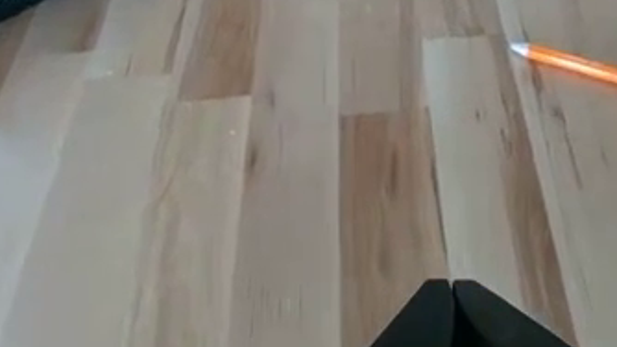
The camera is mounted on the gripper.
**Question:** Which of point (x=104, y=157) and point (x=252, y=296) is at the greater distance from the camera? Tell me briefly.
**Answer:** Point (x=104, y=157) sits farther back.

**Question:** Say whether point (x=281, y=285) is located less than 50 centimetres from the camera that shot this.
**Answer:** Yes.

**Question:** What distance separates point (x=252, y=296) from point (x=185, y=91), in cm? A rough figure will do. Tell me briefly.
**Answer:** That's roughly 13 centimetres.

**Question:** How far away from the viewer does point (x=148, y=288) sit, in cm? A rough figure will do. Tell me briefly.
**Answer:** Approximately 26 centimetres.

**Question:** Tell me how far into the scene point (x=540, y=128) sits, measured from the camera. I need it in cm. A rough figure will do. Tell me briefly.
**Answer:** The depth is 27 centimetres.

